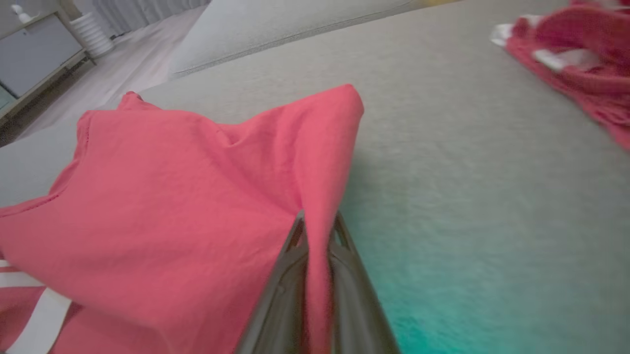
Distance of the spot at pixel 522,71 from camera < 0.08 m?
No

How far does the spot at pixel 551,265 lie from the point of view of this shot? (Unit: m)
About 0.09 m

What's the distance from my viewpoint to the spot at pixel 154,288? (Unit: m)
About 0.09 m

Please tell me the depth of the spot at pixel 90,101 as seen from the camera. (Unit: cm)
About 157 cm

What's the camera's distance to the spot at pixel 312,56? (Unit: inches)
About 10 in

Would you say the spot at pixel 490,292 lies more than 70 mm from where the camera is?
Yes

